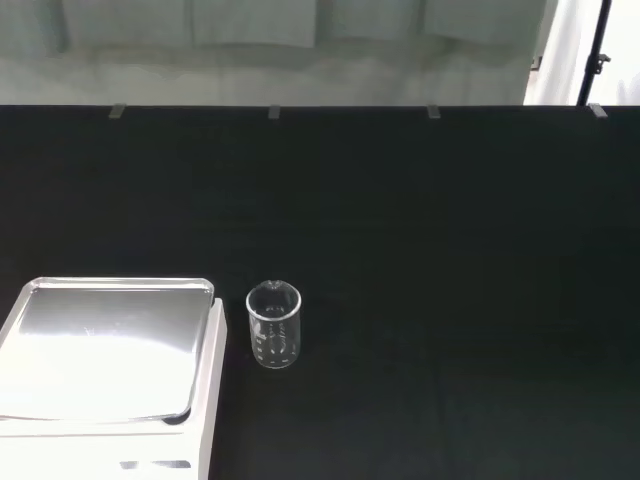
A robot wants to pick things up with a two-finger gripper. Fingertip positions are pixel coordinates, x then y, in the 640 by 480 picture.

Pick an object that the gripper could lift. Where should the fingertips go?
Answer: [[237, 320], [311, 315]]

